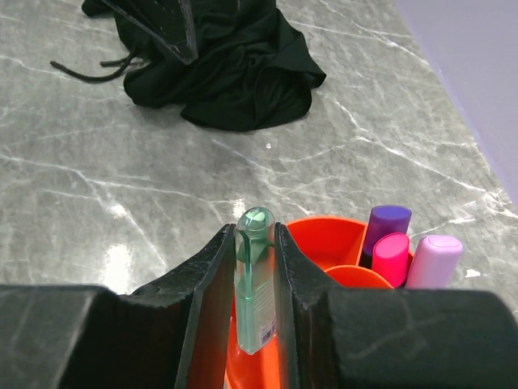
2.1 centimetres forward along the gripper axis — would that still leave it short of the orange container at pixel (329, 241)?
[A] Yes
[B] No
A
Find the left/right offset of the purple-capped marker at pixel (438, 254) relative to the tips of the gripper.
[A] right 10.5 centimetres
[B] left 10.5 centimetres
A
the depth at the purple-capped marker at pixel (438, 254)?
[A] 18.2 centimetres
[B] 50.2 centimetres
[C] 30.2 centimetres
A
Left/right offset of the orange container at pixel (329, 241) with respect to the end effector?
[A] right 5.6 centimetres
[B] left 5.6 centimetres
A
